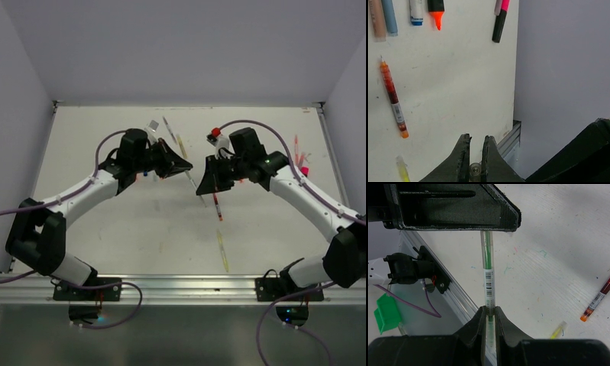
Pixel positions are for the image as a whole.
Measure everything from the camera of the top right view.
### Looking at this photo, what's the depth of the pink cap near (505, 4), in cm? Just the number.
55

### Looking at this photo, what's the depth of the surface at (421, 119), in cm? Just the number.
38

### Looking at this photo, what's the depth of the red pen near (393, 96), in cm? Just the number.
31

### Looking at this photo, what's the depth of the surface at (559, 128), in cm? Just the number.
75

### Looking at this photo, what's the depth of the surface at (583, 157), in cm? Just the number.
18

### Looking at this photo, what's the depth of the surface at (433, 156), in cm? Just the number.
42

